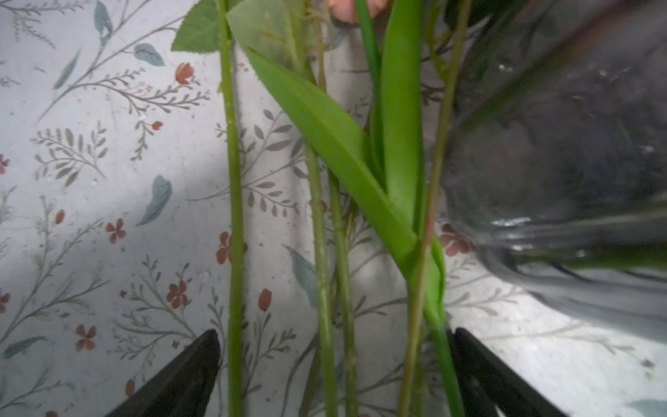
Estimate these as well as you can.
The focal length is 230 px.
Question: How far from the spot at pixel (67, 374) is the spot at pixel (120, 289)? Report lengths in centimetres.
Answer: 5.1

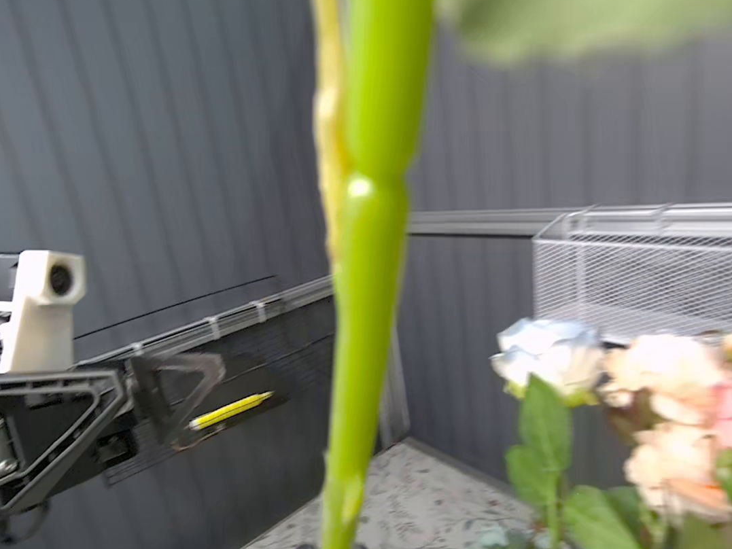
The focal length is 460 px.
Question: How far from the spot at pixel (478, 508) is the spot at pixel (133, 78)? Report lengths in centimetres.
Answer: 86.5

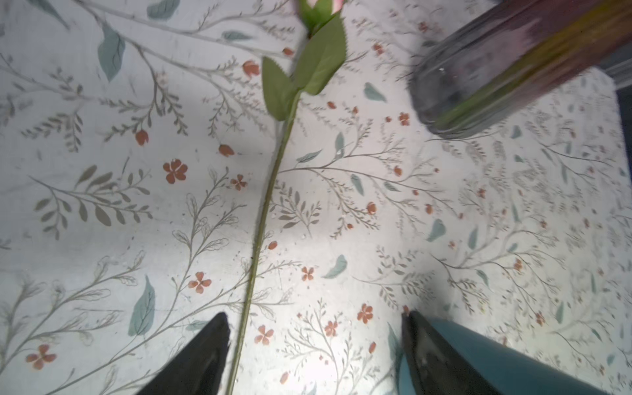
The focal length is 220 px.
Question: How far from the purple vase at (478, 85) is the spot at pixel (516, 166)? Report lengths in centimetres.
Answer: 19.9

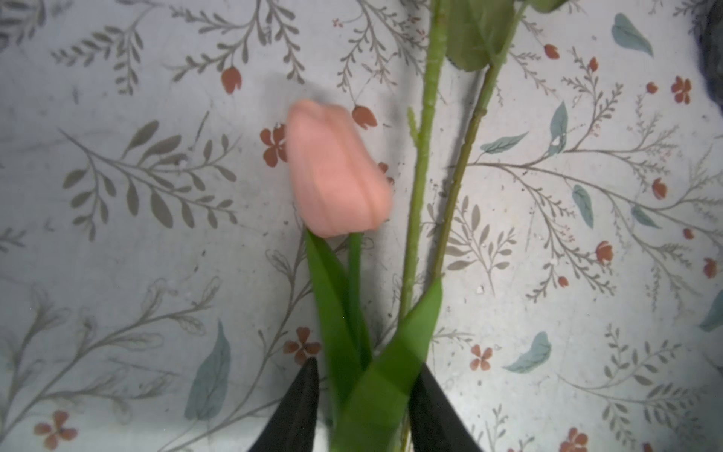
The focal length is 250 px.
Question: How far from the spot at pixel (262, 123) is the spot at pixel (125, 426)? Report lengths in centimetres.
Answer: 11.9

